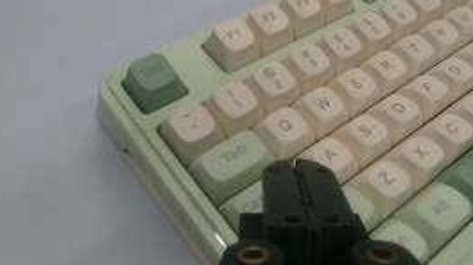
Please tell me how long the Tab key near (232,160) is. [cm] 2.6
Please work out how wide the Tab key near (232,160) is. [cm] 1.7
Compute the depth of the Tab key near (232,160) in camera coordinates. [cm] 13.3
